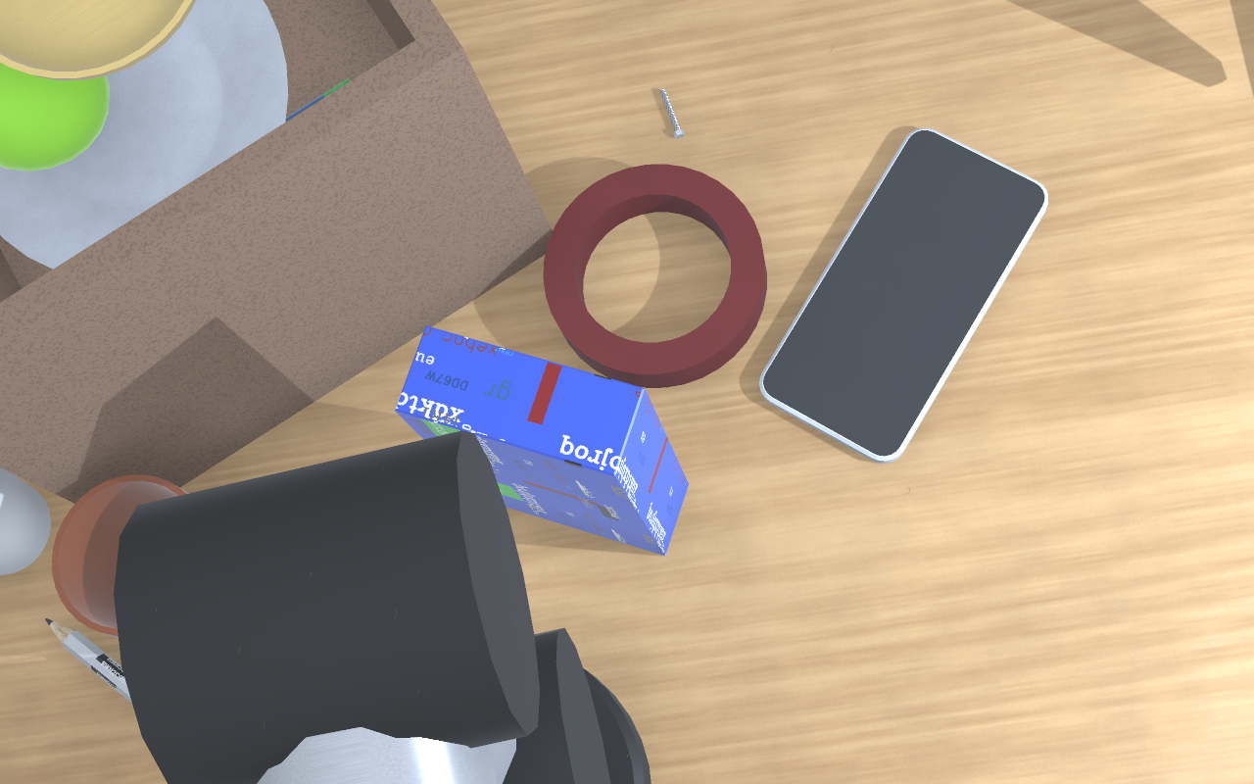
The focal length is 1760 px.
> Would you say the phone seen at (903, 294) sits under 0.4 metres away from the camera? Yes or no?
no
> Is it more than 1.4 metres from the camera to the point at (618, 524)? Yes or no?
no
> What's the distance from my viewpoint to the bolt seen at (672, 116), in m?
0.895
> Looking at this photo, what's the depth of the point at (370, 272), in m?
0.797
> What's the depth to the point at (503, 102), in m?
0.914
> Relative to the camera, is the box seen at (552, 436) farther off than the point at (829, 687)? Yes or no?
no
> I need to know which is nearer the camera, the point at (312, 467) or the point at (44, 127).
point at (312, 467)
